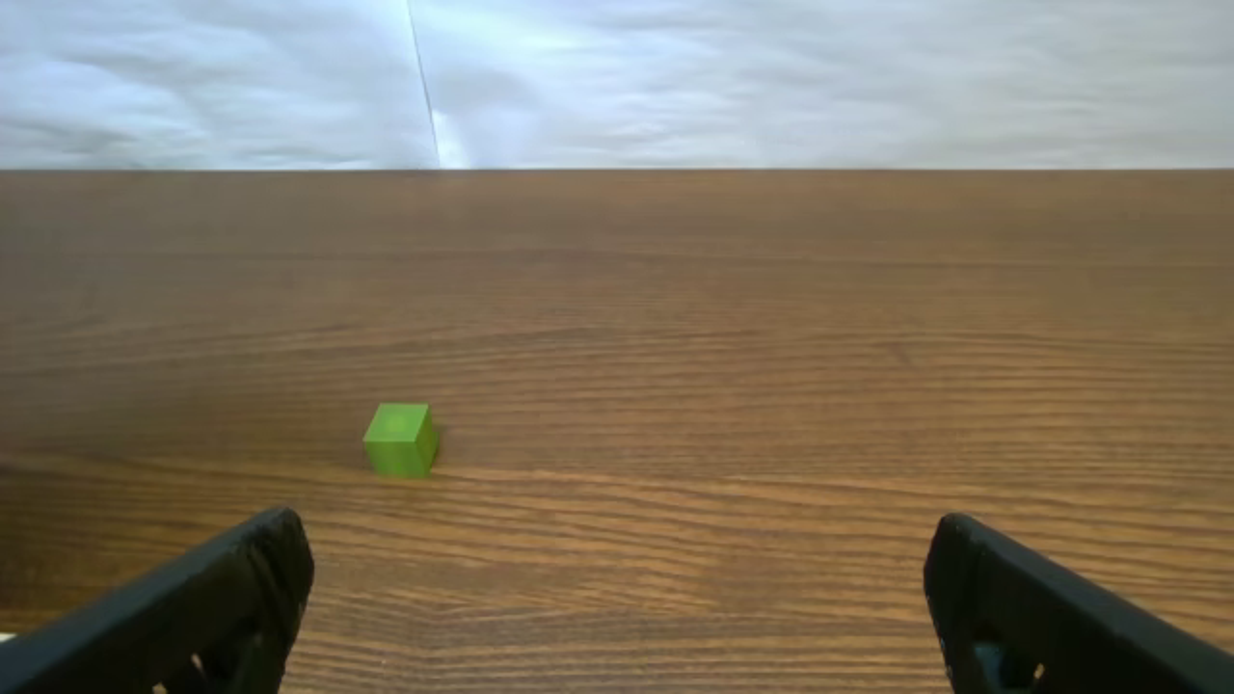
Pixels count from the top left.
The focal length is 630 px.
The small green plastic cube has a depth from the camera of 31 cm.
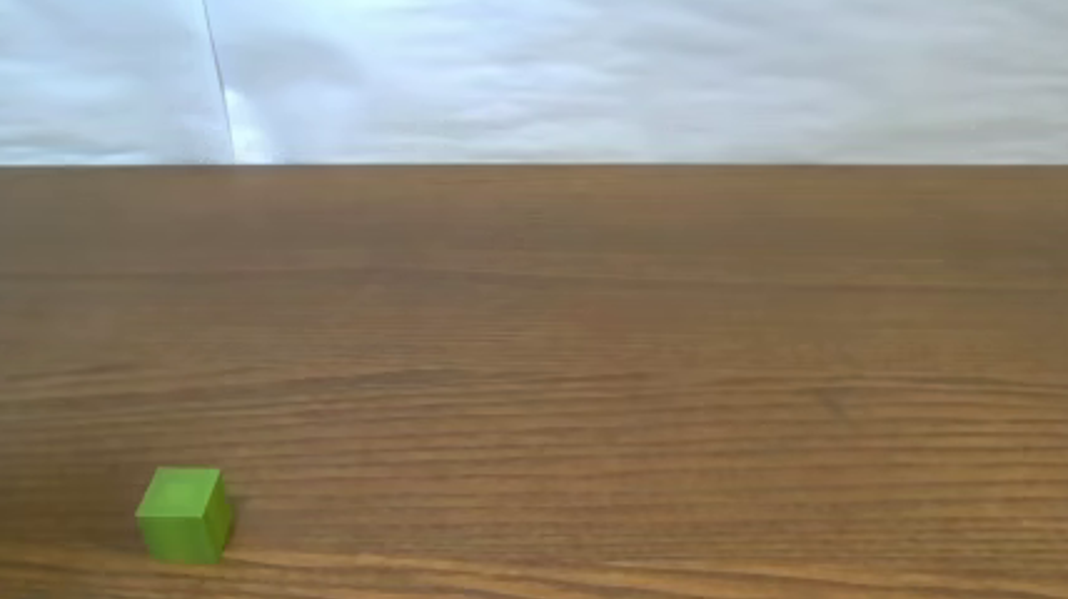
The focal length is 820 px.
The small green plastic cube has a depth from the camera of 31 cm.
